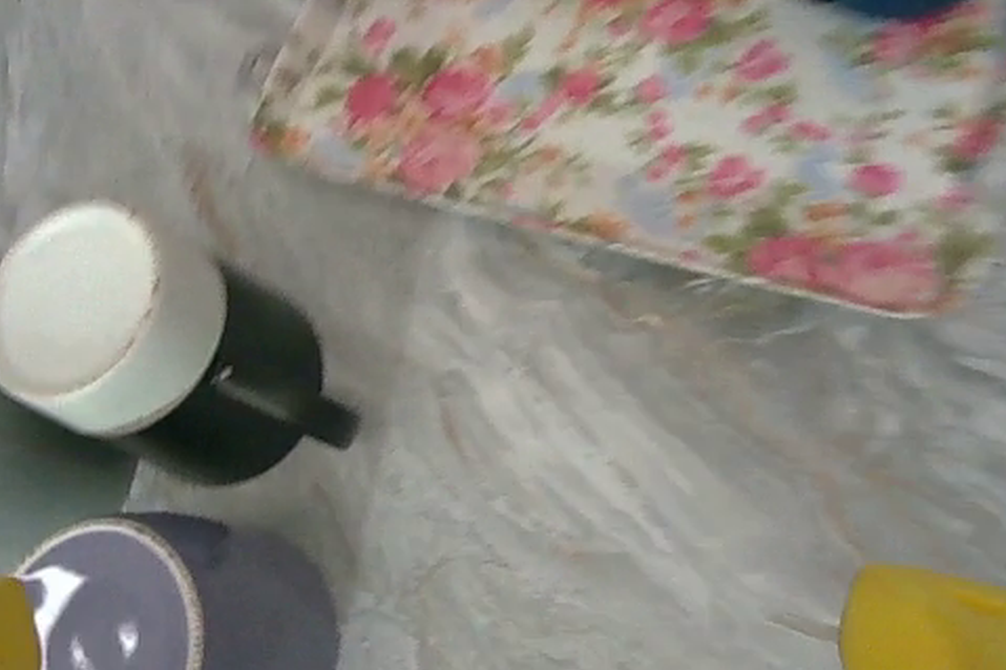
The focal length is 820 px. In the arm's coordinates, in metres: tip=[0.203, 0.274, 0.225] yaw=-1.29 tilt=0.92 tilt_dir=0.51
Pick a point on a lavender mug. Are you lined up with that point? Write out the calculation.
Lavender mug: at (187, 635)
Spot straight below the gripper: (611, 660)
Offset right in the image ≈ -0.106 m
Offset up in the image ≈ 0.005 m
Image right, in the arm's axes = (cos(yaw), sin(yaw)) = (cos(-1.29), sin(-1.29)) = (0.277, -0.961)
Image up, in the arm's axes = (-sin(yaw), cos(yaw)) = (0.961, 0.277)
Move = offset right × image right + offset up × image up = -0.106 × (0.277, -0.961) + 0.005 × (0.961, 0.277) = (-0.025, 0.103) m
Target = tip + move = (0.203, 0.274) + (-0.025, 0.103) = (0.178, 0.377) m
Length of the move = √((-0.025)² + 0.103²) = 0.106 m
Lined up (within 0.02 m)? 0.106 ≥ 0.02, so no
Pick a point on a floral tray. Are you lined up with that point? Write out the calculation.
Floral tray: at (710, 122)
Spot straight below the gripper: (611, 660)
Offset right in the image ≈ 0.060 m
Offset up in the image ≈ 0.194 m
Image right, in the arm's axes = (cos(yaw), sin(yaw)) = (cos(-1.29), sin(-1.29)) = (0.277, -0.961)
Image up, in the arm's axes = (-sin(yaw), cos(yaw)) = (0.961, 0.277)
Move = offset right × image right + offset up × image up = 0.060 × (0.277, -0.961) + 0.194 × (0.961, 0.277) = (0.203, -0.004) m
Target = tip + move = (0.203, 0.274) + (0.203, -0.004) = (0.406, 0.270) m
Length of the move = √(0.203² + (-0.004)²) = 0.203 m
Lined up (within 0.02 m)? 0.203 ≥ 0.02, so no
